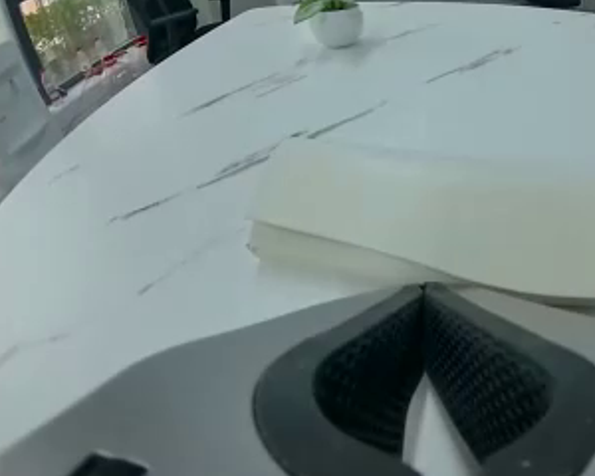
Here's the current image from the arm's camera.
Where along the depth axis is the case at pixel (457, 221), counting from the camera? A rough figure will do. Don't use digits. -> one hundred fifteen millimetres
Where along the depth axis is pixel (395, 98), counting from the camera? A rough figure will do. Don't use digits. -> two hundred seven millimetres
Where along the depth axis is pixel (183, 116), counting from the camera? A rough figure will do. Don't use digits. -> two hundred sixty-six millimetres
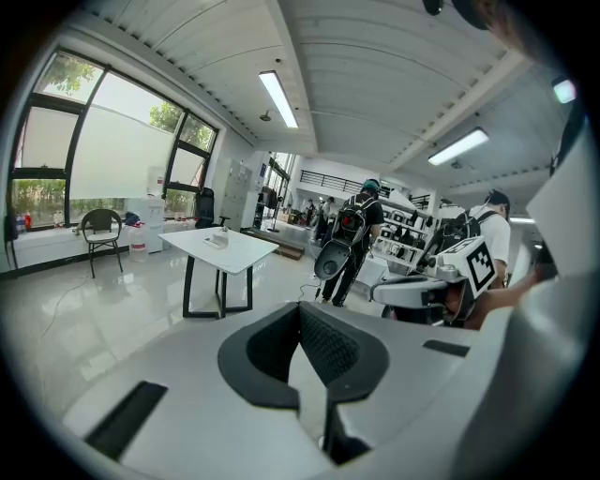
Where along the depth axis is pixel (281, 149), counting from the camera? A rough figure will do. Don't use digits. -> three thousand six hundred twenty-four millimetres
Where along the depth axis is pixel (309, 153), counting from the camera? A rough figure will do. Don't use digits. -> three thousand four hundred seventy-six millimetres
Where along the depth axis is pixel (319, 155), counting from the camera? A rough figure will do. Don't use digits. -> three thousand five hundred seven millimetres
